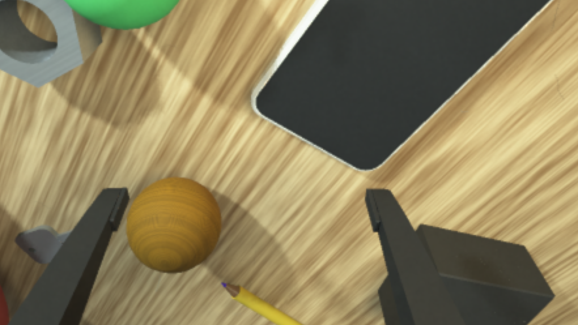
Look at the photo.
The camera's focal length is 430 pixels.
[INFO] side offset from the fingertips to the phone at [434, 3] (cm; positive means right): 6.6
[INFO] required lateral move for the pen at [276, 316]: right
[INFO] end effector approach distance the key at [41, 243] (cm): 5.7
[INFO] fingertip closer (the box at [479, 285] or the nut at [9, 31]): nut
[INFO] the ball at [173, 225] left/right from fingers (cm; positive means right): -3.2
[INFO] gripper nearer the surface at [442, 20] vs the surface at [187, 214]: surface at [187, 214]
